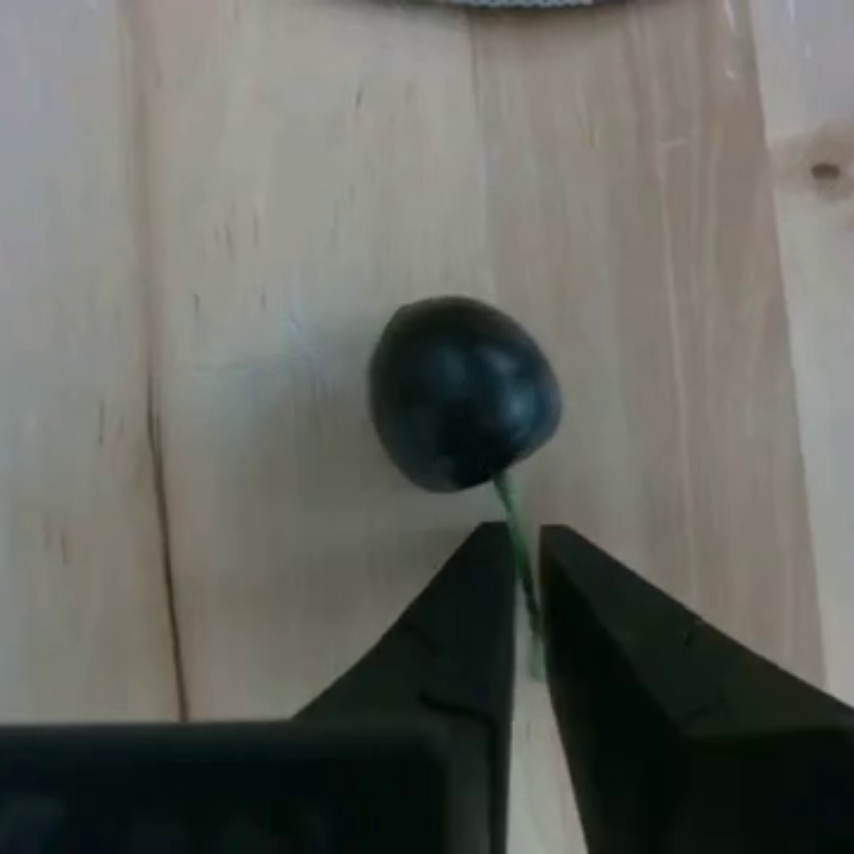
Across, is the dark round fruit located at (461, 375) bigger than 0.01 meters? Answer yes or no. Yes.
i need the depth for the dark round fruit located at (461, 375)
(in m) ~0.098 meters.
